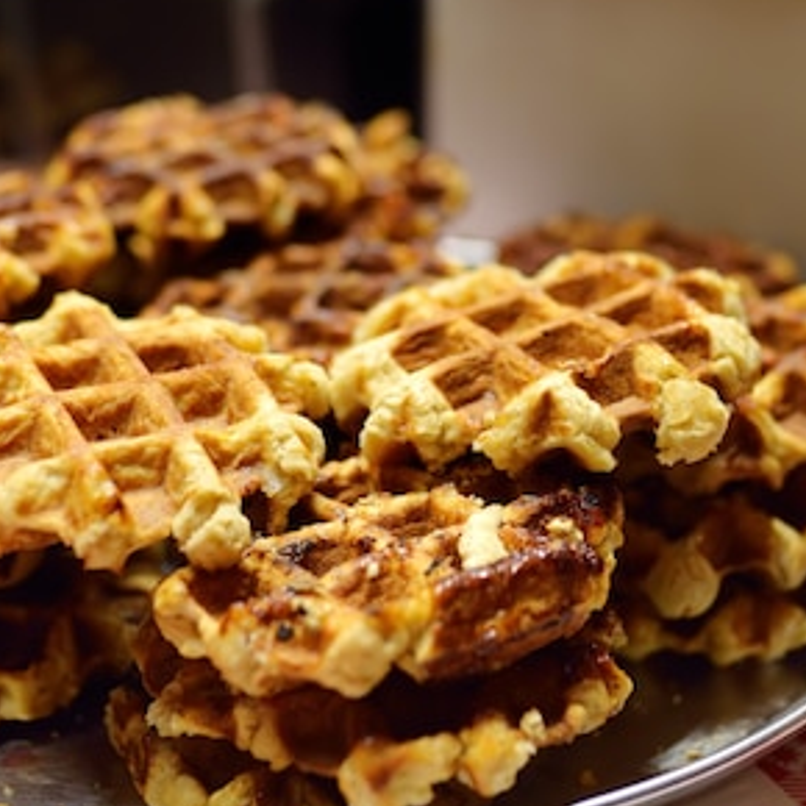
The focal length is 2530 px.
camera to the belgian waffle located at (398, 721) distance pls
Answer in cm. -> Approx. 59.9 centimeters.
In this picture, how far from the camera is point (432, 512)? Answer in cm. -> Approx. 62.9 centimeters.
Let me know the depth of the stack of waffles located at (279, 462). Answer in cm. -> Approx. 62.8 centimeters.
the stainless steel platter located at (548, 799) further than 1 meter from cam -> No.
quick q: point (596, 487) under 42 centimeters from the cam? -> No.
